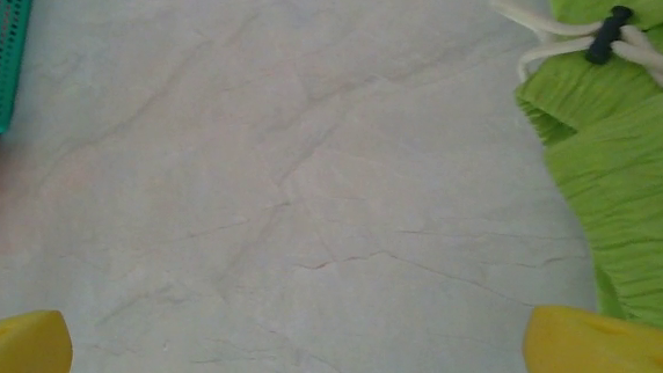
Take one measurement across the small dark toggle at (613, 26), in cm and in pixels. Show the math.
Real size ≈ 2.5 cm
Edges: (593, 63), (624, 6)
Apparent size = √((624 - 593)² + (63 - 6)²) = 65 px
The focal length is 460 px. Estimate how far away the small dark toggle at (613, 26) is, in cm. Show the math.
Depth = focal length × real size / apparent size = 460 × 2.5 / 65 = 17.7 cm
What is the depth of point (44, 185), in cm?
52.5
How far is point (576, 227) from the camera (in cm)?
23.8
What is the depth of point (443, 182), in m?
0.281
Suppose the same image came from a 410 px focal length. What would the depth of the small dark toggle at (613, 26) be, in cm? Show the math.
Depth = focal length × real size / apparent size = 410 × 2.5 / 65 = 15.8 cm
